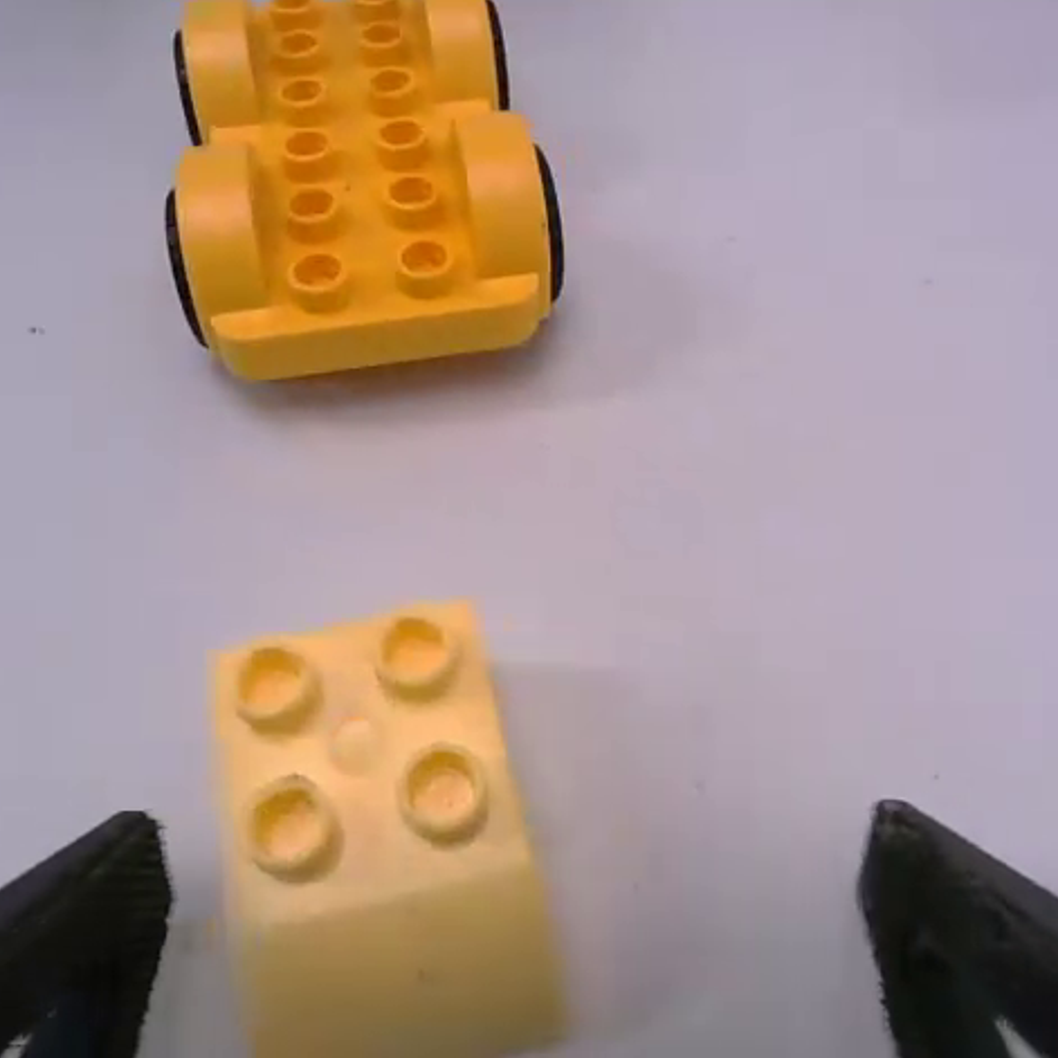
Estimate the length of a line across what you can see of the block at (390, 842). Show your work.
True size ≈ 3.1 cm
Edges: (226, 867), (526, 822)
Size in pixels = √((526 − 226)² + (867 − 822)²) = 303 px
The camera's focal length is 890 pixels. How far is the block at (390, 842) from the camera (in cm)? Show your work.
Distance = focal length × true size ÷ size in pixels = 890 × 3.1 ÷ 303 = 9.1 cm
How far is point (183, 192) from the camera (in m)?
0.132
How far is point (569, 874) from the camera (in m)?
0.110
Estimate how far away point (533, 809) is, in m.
0.114
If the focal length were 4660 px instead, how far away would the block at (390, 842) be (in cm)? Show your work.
Distance = focal length × true size ÷ size in pixels = 4660 × 3.1 ÷ 303 = 47.7 cm
